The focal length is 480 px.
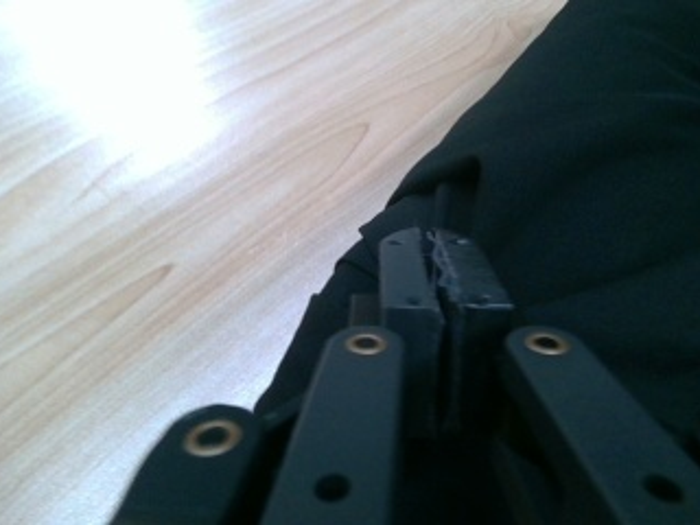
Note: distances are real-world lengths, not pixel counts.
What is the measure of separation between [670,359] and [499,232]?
46 millimetres

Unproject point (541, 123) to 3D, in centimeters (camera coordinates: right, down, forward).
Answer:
(5.6, -4.1, 13.6)

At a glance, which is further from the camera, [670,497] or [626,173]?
[626,173]

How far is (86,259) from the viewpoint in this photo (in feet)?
0.566

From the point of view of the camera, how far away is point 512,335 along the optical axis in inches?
2.94

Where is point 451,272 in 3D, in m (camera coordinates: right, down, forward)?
(0.020, 0.002, 0.091)

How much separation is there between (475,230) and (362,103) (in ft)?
0.384

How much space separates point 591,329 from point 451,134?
8.3 centimetres

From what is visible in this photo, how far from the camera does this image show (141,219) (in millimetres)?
180

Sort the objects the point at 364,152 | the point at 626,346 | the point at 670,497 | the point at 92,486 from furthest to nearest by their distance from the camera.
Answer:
the point at 364,152, the point at 92,486, the point at 626,346, the point at 670,497

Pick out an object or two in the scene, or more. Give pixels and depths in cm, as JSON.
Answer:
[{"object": "black garment", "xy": [624, 219], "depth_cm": 11.6}]

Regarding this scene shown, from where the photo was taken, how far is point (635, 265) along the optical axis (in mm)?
111

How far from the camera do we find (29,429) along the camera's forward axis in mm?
146

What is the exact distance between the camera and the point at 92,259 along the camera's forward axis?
0.566 ft

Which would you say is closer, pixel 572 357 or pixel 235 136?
pixel 572 357

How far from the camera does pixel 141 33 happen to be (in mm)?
227

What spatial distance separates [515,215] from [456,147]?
0.126 feet

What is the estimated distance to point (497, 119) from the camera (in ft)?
0.477
